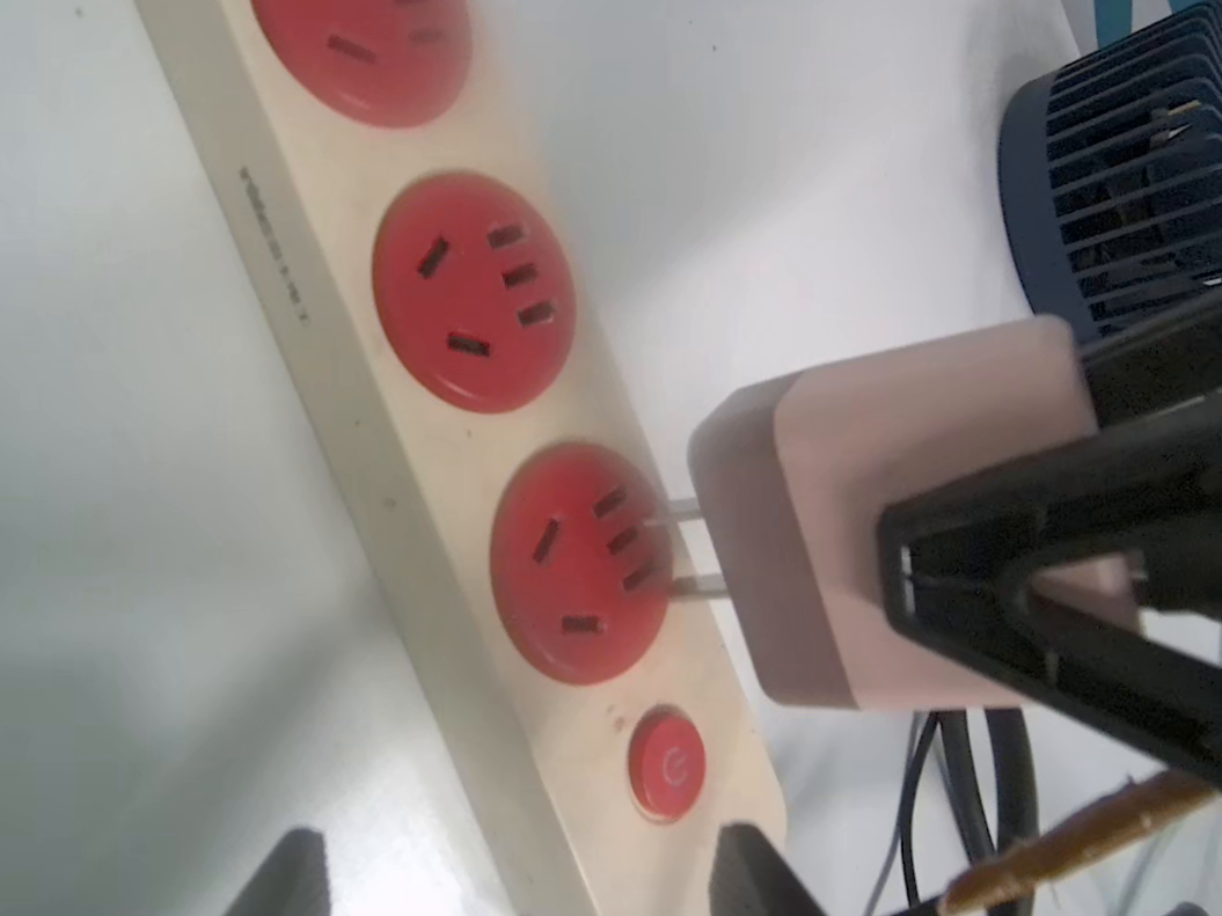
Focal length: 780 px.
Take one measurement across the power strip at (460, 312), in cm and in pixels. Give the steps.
Real size ≈ 5.0 cm
Opposite edges: (294, 381), (569, 268)
Apparent size = √((569 − 294)² + (381 − 268)²) = 297 px
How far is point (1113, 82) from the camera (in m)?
0.29
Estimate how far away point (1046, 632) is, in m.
0.08
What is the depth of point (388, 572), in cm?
13.4
